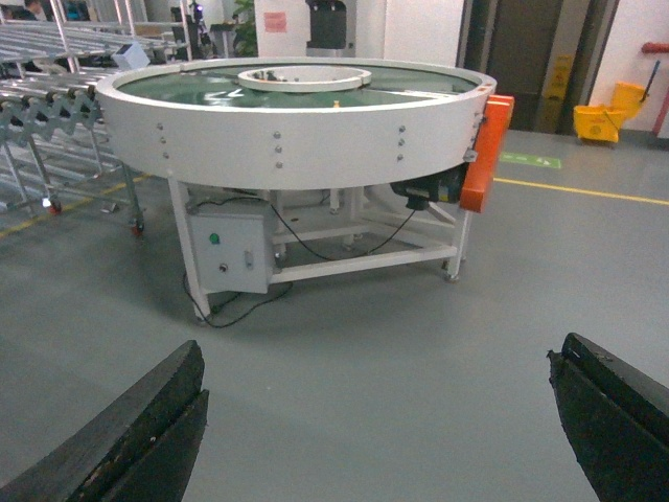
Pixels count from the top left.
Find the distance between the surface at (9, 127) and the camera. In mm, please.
1664 mm
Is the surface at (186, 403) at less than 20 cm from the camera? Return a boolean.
true
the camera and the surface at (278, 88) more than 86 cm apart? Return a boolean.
true
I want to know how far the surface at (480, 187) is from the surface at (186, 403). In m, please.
1.554 m
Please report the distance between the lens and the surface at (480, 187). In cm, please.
152.2 cm
